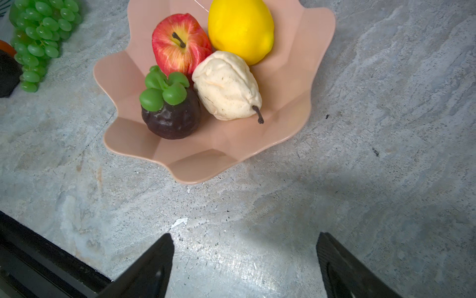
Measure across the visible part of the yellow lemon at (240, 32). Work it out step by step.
Physical size ~ 7.0 cm
Edge pixels: (208, 32), (273, 32)
Size in the image = 273 - 208 = 65 px
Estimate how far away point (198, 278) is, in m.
0.18
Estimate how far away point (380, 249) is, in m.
0.16
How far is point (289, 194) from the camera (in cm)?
18.2
